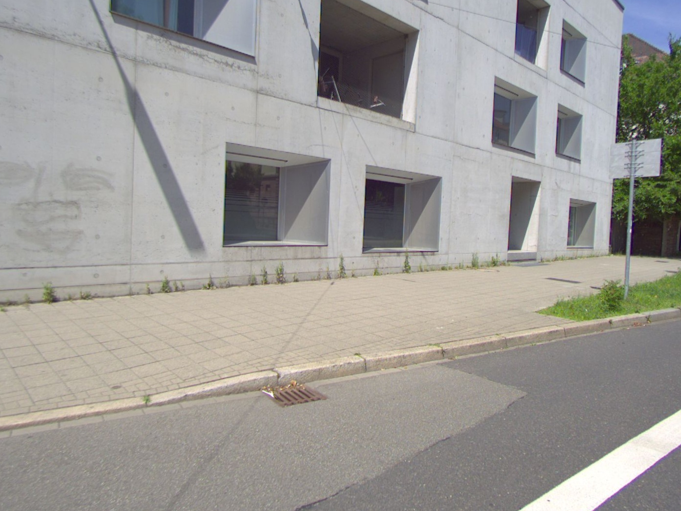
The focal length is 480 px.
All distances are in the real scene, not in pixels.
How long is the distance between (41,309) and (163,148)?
3166mm

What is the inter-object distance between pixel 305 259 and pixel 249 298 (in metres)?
2.71

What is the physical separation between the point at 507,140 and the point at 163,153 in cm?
1491

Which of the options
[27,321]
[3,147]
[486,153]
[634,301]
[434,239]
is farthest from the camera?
[486,153]

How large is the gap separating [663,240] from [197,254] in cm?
2788

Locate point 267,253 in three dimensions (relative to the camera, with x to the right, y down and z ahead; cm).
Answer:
(-151, -3, 1006)

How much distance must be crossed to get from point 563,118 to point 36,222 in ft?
67.6

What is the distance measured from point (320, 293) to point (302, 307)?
1450mm

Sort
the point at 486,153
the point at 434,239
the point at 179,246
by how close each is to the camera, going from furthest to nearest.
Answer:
the point at 486,153 > the point at 434,239 > the point at 179,246

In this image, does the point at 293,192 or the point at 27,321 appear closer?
the point at 27,321

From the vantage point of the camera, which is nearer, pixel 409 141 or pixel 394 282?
pixel 394 282

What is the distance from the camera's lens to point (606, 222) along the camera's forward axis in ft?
78.8

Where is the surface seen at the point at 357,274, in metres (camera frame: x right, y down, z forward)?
(0.42, 0.44, 11.95)

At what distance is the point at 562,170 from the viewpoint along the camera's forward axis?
2000 cm

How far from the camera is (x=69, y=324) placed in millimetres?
6162

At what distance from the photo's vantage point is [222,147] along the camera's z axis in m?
9.13

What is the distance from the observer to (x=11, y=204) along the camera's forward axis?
6880 mm

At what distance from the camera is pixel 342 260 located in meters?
11.5

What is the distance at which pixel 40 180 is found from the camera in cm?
711

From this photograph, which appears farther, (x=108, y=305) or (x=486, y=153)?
(x=486, y=153)

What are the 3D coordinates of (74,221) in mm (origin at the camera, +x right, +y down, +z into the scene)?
(-4123, -508, 7485)

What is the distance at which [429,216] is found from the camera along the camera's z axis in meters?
14.2

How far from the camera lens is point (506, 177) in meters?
16.8
